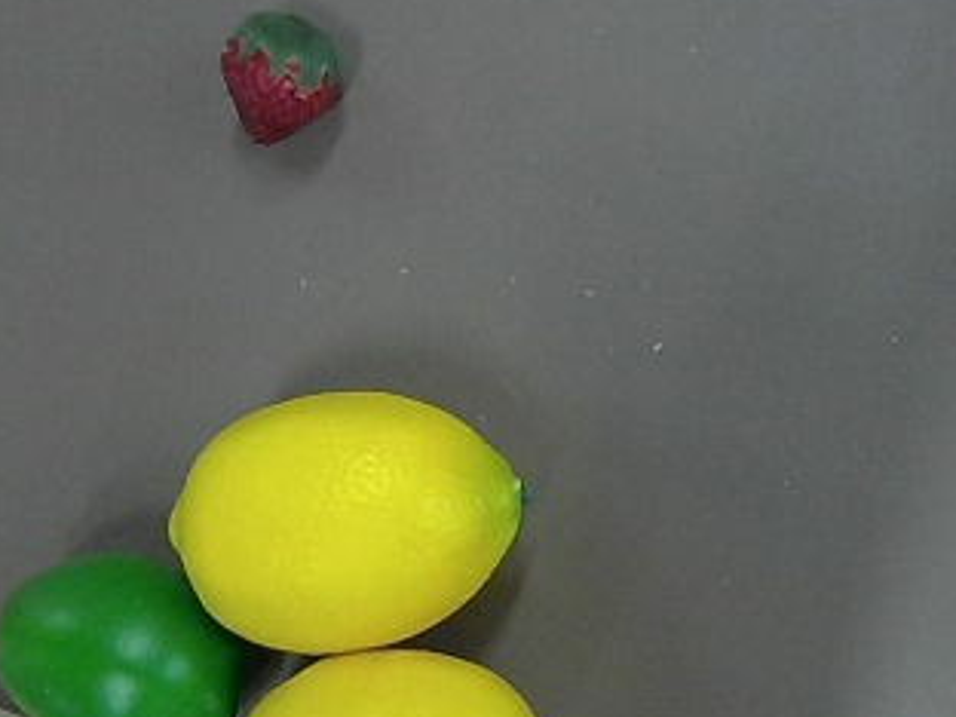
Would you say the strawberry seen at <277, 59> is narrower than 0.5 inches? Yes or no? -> No
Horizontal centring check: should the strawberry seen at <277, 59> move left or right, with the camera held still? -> right
